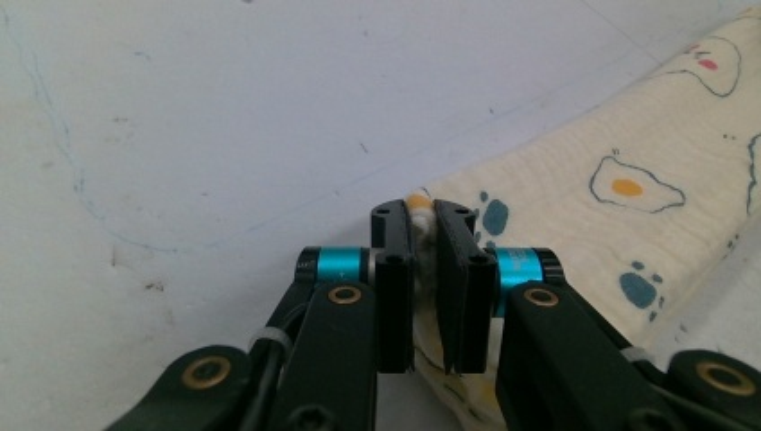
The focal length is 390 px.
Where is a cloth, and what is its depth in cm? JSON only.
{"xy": [627, 193], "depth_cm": 13.1}
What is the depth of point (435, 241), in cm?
9.6
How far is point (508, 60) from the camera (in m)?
0.20
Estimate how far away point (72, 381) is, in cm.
9.7
